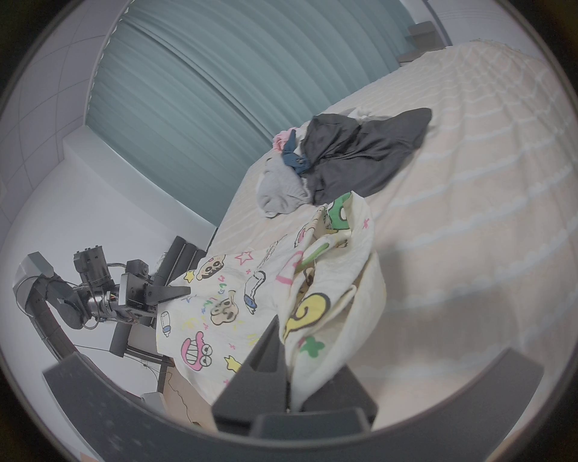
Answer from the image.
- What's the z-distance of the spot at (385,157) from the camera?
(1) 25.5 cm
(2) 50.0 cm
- 1
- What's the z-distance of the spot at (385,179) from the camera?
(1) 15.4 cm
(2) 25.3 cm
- 2
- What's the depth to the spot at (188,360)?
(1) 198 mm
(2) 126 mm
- 2
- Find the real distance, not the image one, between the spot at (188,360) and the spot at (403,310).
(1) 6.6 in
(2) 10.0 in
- 2
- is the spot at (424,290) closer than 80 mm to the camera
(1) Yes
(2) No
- 2
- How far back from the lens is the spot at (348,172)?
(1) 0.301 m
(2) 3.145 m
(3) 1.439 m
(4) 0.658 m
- 1
